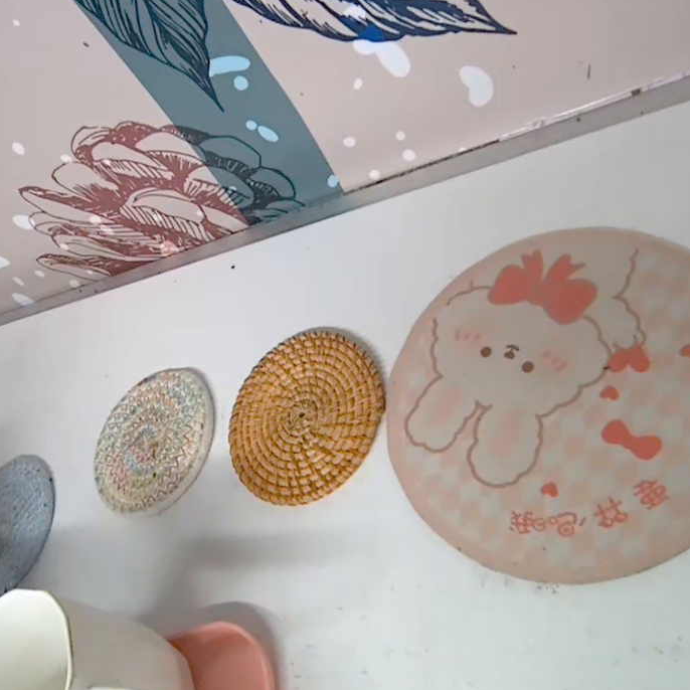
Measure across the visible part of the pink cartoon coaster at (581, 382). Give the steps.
Physical span ≈ 17.6 cm
Endpoints: (564, 582), (597, 228)
Apparent span = √((597 − 564)² + (582 − 228)²) = 356 px
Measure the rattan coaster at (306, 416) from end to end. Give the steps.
Physical span ≈ 10.6 cm
Endpoints: (264, 500), (346, 337)
Apparent span = √((346 − 264)² + (500 − 337)²) = 182 px
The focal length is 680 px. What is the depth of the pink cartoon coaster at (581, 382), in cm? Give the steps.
Depth = focal length × physical span ÷ apparent span = 680 × 17.6 ÷ 356 = 33.6 cm
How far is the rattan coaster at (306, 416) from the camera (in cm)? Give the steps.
Depth = focal length × physical span ÷ apparent span = 680 × 10.6 ÷ 182 = 39.6 cm
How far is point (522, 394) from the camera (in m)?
0.349
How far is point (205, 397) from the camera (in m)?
0.469
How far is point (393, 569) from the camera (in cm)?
35.2
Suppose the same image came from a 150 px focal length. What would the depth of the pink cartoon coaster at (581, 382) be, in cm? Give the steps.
Depth = focal length × physical span ÷ apparent span = 150 × 17.6 ÷ 356 = 7.4 cm
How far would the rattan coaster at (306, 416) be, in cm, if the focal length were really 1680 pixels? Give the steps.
Depth = focal length × physical span ÷ apparent span = 1680 × 10.6 ÷ 182 = 97.8 cm
